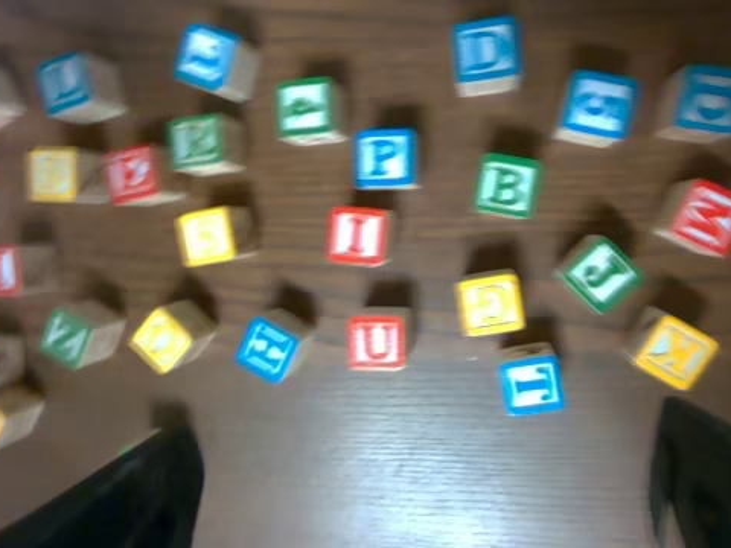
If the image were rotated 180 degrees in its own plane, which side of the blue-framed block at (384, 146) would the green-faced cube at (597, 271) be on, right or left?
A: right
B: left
B: left
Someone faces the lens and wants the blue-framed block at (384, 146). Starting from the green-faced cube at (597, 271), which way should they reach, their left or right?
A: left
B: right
B: right
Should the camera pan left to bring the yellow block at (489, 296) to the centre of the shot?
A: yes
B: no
B: no
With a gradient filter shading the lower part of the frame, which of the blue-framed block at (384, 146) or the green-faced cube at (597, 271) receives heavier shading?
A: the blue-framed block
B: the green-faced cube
B: the green-faced cube
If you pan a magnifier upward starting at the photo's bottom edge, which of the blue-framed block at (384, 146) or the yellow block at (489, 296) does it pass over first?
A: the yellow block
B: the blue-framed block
A: the yellow block
